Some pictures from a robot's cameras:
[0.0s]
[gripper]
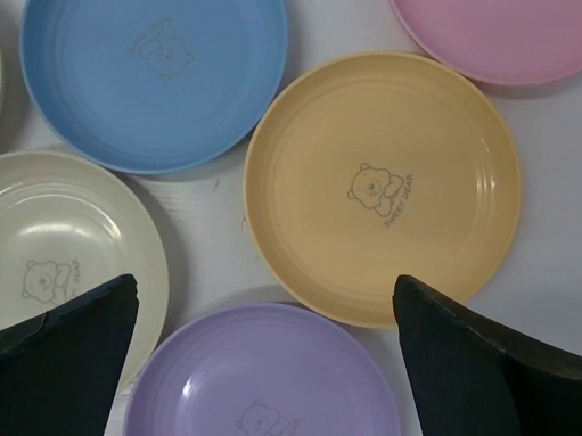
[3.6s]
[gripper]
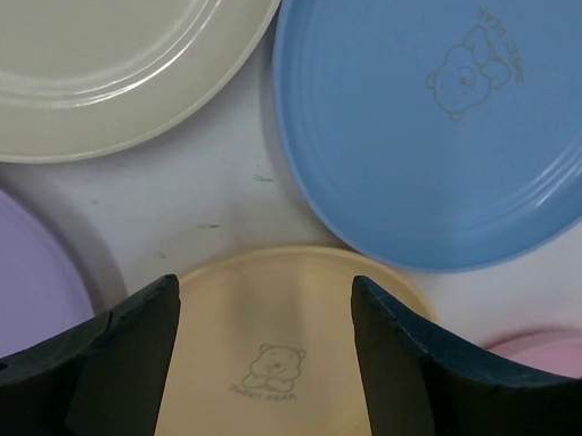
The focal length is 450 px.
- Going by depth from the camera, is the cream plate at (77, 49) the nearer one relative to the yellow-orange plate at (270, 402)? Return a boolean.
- True
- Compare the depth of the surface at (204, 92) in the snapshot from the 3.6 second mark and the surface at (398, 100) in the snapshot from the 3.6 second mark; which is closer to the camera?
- The surface at (204, 92) in the snapshot from the 3.6 second mark.
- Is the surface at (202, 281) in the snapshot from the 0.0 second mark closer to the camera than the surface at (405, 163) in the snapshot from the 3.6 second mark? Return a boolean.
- False
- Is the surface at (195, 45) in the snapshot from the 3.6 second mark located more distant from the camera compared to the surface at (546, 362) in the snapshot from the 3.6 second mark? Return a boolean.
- False
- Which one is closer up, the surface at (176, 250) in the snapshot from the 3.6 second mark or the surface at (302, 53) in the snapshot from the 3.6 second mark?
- The surface at (302, 53) in the snapshot from the 3.6 second mark.
